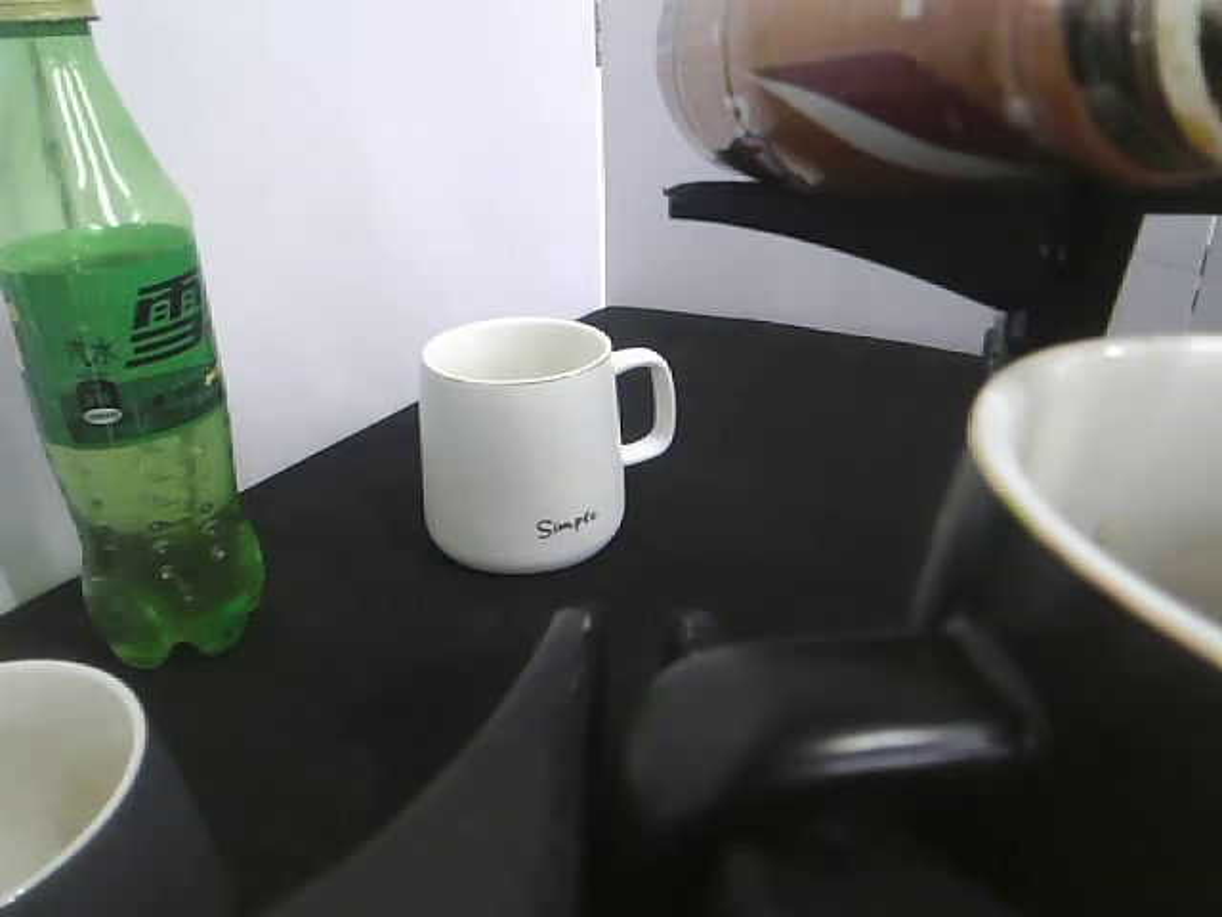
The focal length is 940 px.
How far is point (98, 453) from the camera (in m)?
0.31
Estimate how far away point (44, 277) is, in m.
0.29
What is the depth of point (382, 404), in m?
0.57
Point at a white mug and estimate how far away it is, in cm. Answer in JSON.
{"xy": [526, 449], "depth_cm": 38.5}
